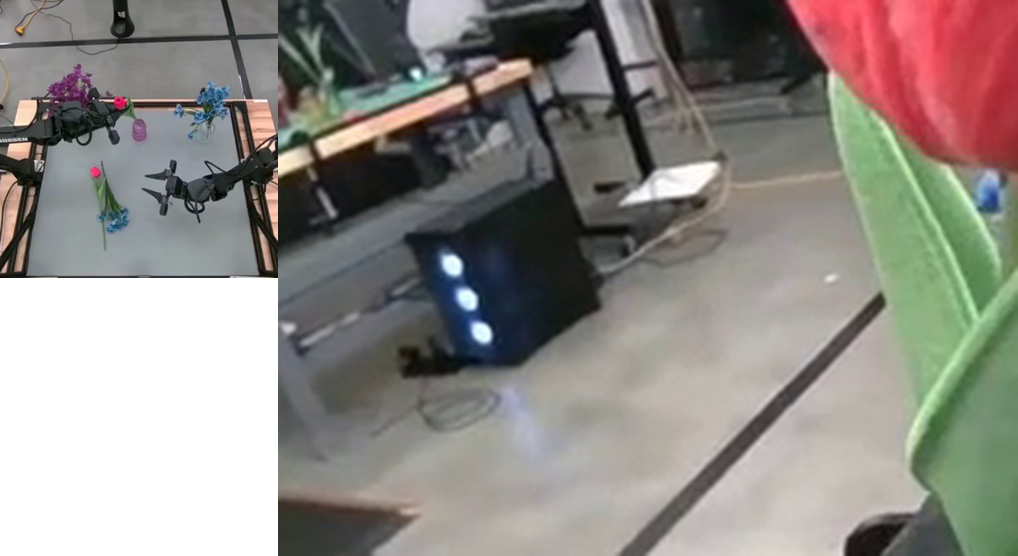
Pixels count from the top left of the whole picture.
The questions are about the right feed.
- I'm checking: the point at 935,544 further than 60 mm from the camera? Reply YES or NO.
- YES
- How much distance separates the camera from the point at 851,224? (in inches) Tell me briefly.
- The distance between the lens and the point at 851,224 is 154 in.
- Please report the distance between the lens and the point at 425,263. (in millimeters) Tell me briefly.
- Along the camera's viewing axis, the point at 425,263 is 3673 mm out.
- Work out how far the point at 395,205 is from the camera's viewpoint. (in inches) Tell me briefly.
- The distance between the lens and the point at 395,205 is 147 in.
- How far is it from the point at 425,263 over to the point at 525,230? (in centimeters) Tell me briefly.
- The point at 425,263 and the point at 525,230 are 33 cm apart.
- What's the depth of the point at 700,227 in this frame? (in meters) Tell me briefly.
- The camera is separated from the point at 700,227 by 4.41 m.
